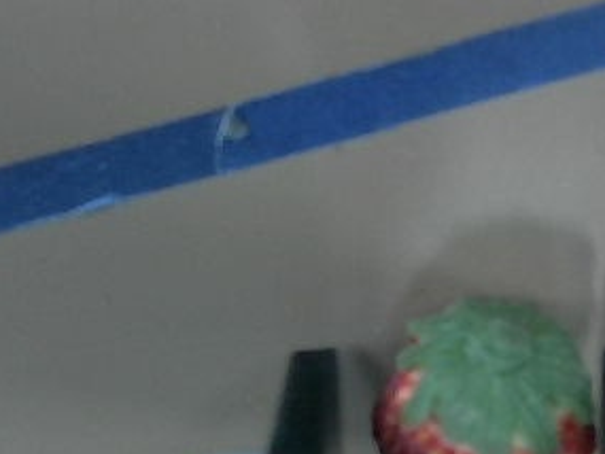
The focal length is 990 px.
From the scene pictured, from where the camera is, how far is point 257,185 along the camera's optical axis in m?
0.139

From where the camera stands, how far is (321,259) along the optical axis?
147mm

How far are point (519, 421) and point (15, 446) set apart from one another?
0.080m

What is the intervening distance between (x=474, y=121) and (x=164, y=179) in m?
0.043

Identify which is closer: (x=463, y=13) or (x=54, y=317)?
(x=463, y=13)

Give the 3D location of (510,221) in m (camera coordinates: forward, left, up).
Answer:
(0.144, -0.031, 0.001)

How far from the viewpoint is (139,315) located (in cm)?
15.1

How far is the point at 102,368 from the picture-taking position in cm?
15.6

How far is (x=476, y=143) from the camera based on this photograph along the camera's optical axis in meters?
0.137

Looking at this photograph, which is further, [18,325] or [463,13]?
[18,325]

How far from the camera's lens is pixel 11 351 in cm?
15.3

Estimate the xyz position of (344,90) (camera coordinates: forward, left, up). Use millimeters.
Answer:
(132, -6, 18)

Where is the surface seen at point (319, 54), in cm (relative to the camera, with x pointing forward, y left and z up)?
(12.9, -0.2, 2.3)

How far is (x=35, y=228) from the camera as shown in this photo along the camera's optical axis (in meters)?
0.142

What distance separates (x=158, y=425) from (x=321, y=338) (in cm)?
3.0

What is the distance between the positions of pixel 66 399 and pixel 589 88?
0.092 meters

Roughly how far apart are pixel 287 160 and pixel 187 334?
0.110 ft

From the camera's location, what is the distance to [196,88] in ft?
0.430

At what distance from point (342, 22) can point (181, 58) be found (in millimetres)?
21

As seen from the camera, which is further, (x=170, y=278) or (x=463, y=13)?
(x=170, y=278)

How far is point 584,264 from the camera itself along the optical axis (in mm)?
149
